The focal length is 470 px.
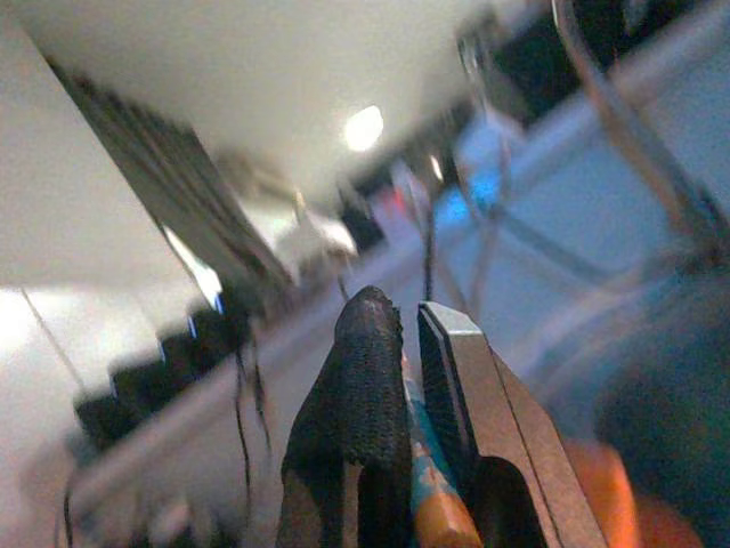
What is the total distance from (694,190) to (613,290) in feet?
0.473

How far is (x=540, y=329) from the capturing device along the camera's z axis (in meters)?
0.539

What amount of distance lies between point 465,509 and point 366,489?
0.54 inches

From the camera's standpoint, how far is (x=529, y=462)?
0.201ft

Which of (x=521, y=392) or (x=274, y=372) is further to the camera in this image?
(x=274, y=372)

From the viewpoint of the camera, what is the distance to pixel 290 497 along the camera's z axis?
0.061m

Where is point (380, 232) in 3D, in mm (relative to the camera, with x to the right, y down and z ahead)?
(23, -57, 632)

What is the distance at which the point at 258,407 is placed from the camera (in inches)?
23.47

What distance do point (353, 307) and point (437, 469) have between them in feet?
0.107

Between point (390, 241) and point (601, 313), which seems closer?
point (601, 313)

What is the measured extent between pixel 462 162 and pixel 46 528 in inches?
29.17

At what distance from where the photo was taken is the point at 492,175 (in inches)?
20.50

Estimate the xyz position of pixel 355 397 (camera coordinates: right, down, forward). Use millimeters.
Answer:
(-1, 18, 66)

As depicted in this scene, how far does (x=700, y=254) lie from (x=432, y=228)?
27.5cm

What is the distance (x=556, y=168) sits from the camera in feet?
1.703

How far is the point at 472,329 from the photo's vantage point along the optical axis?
83 mm

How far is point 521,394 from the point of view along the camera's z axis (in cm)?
7.1

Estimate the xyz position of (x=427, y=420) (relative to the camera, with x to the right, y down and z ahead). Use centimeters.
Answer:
(1.1, 2.5, 7.8)

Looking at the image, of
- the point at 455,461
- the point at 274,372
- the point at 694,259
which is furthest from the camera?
the point at 274,372

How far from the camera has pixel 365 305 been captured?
0.086 meters

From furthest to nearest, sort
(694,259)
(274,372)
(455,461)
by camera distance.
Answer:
(274,372) → (694,259) → (455,461)

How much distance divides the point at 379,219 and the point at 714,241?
1.218 ft

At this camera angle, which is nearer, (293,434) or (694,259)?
(293,434)
